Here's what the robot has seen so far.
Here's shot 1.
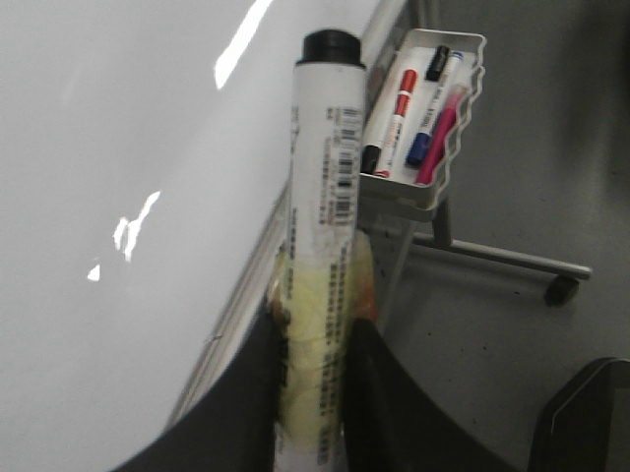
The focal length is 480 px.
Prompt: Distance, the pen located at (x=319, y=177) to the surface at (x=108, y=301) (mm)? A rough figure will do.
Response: 154

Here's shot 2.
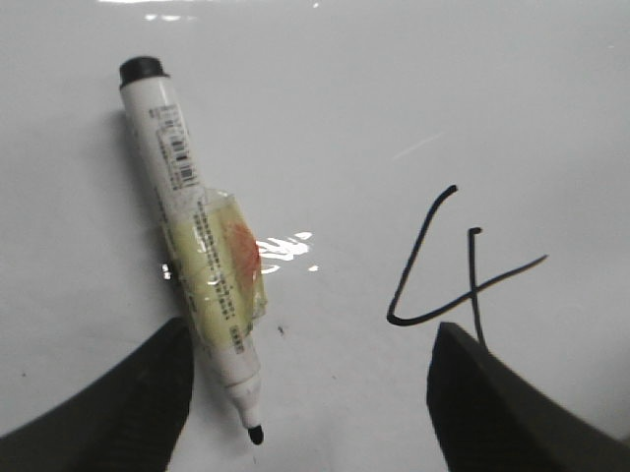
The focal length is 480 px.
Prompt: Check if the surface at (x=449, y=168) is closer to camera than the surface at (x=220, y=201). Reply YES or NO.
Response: NO

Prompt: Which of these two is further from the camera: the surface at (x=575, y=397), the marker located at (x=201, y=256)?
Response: surface at (x=575, y=397)

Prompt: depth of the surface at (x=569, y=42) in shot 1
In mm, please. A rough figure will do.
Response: 1341

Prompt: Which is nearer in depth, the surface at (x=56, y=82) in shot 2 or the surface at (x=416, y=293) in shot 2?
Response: surface at (x=56, y=82) in shot 2

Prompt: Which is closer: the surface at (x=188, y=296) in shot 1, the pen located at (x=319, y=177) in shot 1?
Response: pen located at (x=319, y=177) in shot 1

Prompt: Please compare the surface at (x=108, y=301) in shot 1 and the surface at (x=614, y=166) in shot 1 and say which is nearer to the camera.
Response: surface at (x=108, y=301) in shot 1

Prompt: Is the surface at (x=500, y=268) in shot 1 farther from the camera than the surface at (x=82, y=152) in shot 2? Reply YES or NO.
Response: YES

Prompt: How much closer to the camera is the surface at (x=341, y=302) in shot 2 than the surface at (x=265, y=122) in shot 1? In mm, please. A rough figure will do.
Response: 82

